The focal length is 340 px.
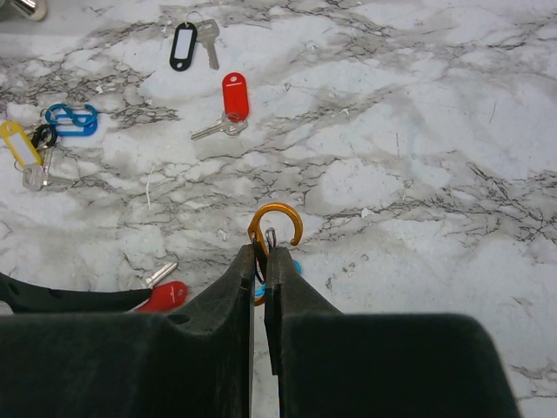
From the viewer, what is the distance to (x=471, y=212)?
0.905 feet

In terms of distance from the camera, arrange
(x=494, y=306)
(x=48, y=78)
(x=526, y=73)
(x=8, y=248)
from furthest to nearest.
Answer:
(x=48, y=78), (x=8, y=248), (x=526, y=73), (x=494, y=306)

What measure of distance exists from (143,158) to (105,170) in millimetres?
38

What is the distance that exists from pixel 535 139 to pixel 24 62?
1.597ft

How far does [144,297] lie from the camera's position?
10.25 inches

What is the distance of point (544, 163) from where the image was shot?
0.28m

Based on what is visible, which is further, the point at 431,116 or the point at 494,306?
the point at 431,116

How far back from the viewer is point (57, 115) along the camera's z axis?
1.087ft

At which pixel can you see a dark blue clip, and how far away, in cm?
(74, 119), 32.3 cm

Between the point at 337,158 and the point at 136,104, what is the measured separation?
0.20 metres

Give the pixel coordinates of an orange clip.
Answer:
(277, 228)

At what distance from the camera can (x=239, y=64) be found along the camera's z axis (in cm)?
31.9

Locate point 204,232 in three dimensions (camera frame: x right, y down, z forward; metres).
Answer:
(-0.066, 0.019, 0.299)

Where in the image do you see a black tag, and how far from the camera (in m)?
[183,45], 0.326 m

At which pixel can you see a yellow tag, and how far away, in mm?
(16,139), 316 mm

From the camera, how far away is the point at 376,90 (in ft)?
0.98

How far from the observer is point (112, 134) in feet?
1.06

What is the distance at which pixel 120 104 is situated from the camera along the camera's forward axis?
328 millimetres

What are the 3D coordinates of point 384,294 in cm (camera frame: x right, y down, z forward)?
(8.4, 6.7, 27.4)

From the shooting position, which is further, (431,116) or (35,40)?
(35,40)

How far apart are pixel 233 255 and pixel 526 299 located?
0.23 m
